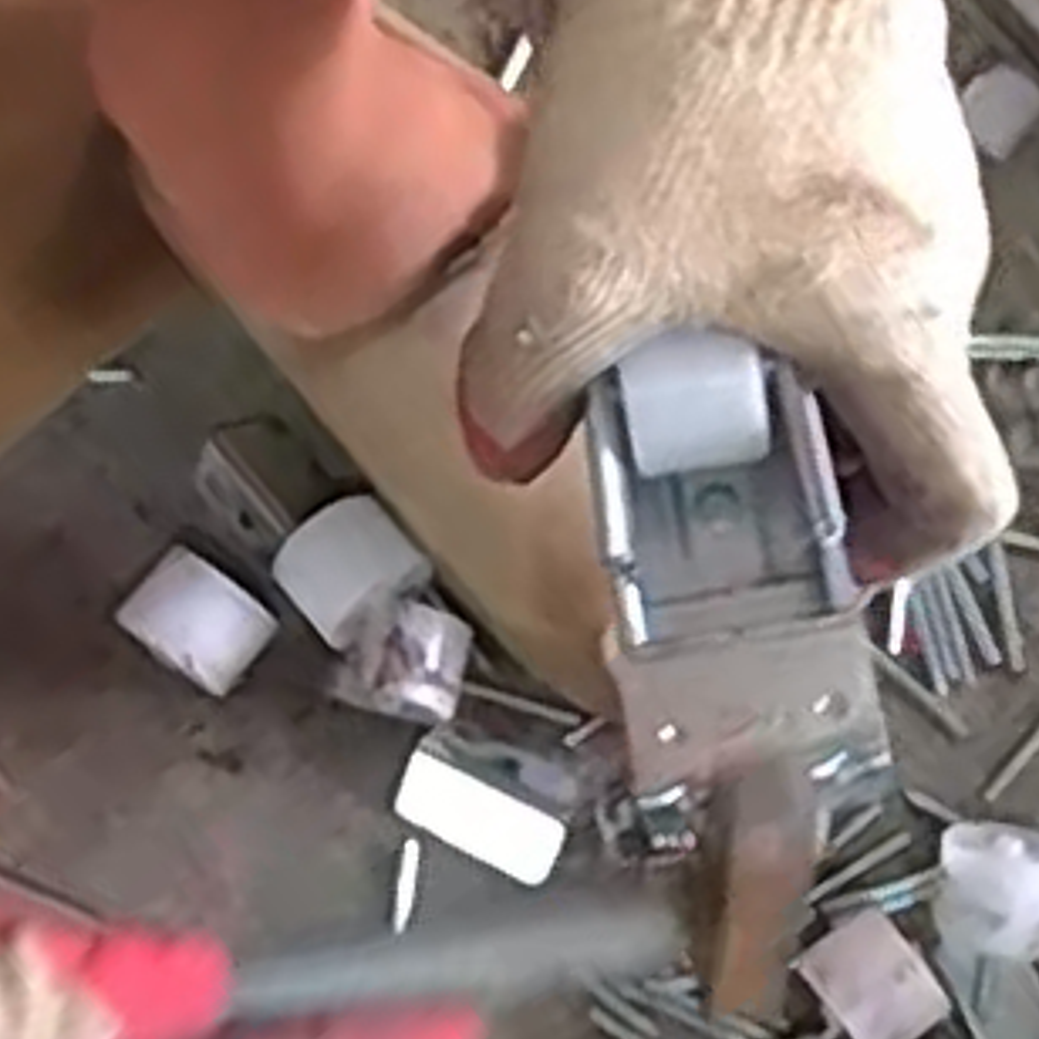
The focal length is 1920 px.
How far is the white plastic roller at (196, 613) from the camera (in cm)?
51.1
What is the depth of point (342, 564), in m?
0.51
